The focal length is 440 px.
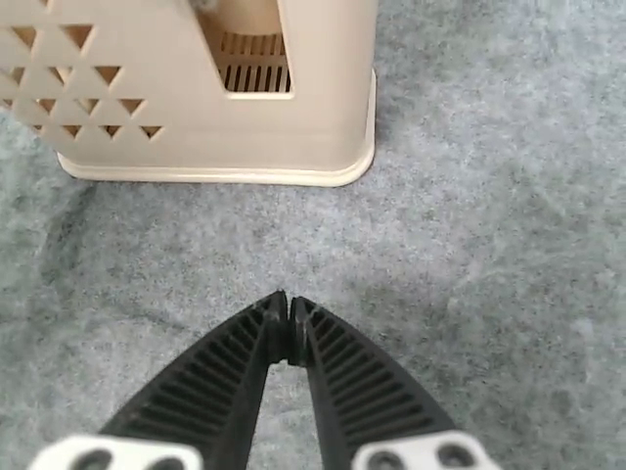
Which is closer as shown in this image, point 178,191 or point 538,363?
point 538,363

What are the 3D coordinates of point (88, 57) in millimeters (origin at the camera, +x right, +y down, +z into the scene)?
(-64, -50, 129)

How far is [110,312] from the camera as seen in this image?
7.09 inches

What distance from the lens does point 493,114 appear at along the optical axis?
19.2cm

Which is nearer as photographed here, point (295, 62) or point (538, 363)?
point (295, 62)

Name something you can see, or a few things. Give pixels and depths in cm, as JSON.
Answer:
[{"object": "basket wall", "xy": [294, 128], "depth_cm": 15.7}]

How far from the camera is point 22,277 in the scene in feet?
0.625

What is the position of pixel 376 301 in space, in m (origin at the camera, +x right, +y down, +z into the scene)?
(0.026, 0.027, 0.172)

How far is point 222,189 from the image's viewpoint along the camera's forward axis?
194mm

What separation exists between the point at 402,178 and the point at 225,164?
75mm

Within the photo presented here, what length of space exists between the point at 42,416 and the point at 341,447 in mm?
143

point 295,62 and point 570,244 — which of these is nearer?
point 295,62

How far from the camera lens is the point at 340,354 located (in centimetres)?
10.6

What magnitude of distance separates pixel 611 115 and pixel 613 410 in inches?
4.59

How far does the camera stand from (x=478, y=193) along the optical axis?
7.18 inches

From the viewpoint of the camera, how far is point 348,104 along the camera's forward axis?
0.146 meters

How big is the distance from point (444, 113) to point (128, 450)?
0.175 meters

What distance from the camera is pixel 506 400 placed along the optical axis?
15.4cm
